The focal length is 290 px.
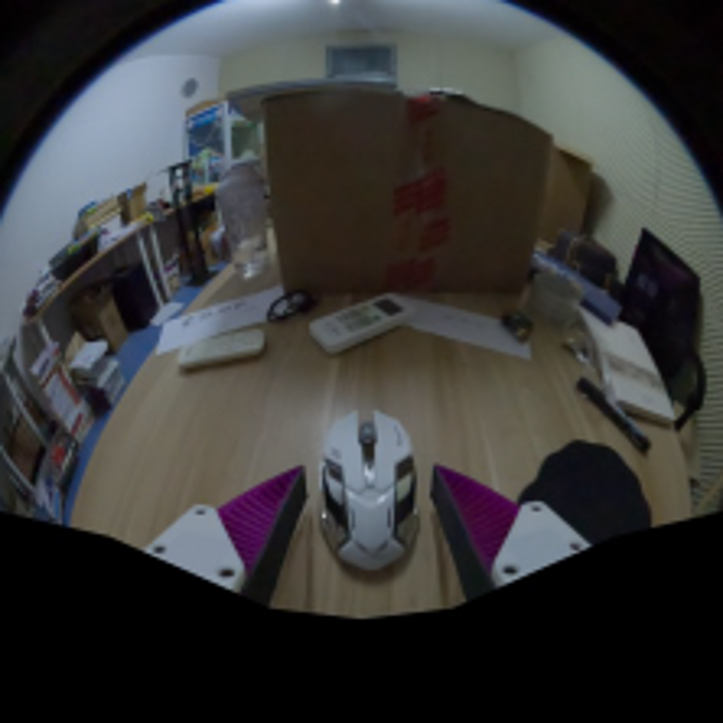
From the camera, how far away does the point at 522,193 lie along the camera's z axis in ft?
1.031

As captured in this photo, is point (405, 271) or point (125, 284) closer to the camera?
point (405, 271)

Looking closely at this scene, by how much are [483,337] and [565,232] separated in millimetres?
1649

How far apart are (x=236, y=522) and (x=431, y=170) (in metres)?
0.399

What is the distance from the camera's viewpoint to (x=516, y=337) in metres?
0.343

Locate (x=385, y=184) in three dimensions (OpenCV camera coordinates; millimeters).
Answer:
(31, -226, 312)

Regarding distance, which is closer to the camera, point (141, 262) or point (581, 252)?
point (581, 252)

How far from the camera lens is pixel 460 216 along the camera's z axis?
34.3cm

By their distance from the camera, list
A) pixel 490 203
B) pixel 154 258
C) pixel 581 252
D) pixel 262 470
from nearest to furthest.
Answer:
1. pixel 262 470
2. pixel 490 203
3. pixel 581 252
4. pixel 154 258

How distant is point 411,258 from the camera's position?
0.389 meters

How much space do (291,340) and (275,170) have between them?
224 millimetres

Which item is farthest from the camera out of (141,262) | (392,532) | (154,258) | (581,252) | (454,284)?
(154,258)

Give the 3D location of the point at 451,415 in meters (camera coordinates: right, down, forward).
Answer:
(0.085, 0.051, 0.258)

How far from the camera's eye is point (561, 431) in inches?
9.15

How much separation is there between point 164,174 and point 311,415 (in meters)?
3.175

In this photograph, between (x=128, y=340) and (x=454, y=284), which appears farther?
(x=128, y=340)

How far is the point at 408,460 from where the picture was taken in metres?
0.192

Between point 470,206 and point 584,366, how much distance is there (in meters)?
0.273

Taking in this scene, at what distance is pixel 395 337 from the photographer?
346mm

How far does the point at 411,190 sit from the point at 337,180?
9.7cm

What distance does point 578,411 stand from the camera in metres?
0.249

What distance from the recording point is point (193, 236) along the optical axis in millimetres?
1987

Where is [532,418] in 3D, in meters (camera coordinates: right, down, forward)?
(0.174, 0.058, 0.248)
